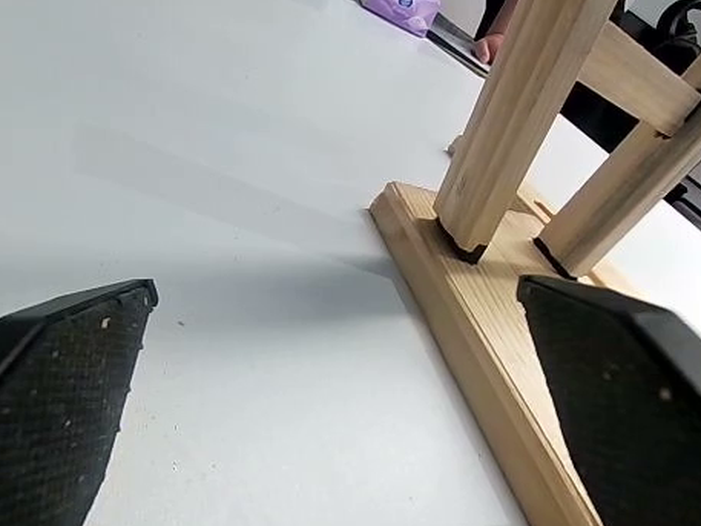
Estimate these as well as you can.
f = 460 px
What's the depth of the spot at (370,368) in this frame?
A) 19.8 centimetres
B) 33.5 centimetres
A)
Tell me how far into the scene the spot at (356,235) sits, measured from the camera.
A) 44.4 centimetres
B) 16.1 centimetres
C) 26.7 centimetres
C)
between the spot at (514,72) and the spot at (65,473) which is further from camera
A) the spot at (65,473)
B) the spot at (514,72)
B)
